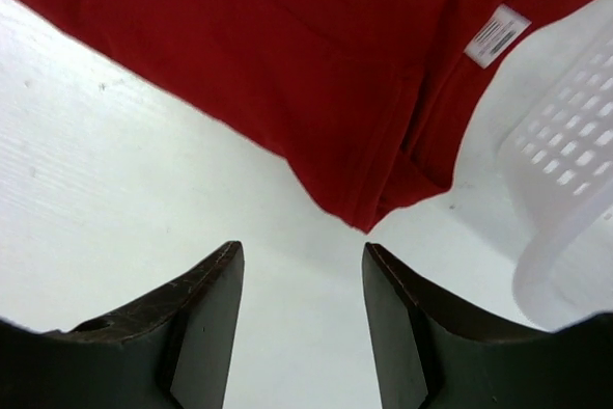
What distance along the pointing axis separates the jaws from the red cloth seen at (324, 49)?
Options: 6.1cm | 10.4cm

10.4cm

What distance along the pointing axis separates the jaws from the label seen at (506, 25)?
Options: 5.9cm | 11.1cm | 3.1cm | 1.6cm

11.1cm

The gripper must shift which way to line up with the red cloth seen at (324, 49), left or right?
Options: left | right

right

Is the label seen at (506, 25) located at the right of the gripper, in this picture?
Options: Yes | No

Yes

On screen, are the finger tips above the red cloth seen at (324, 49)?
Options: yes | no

no

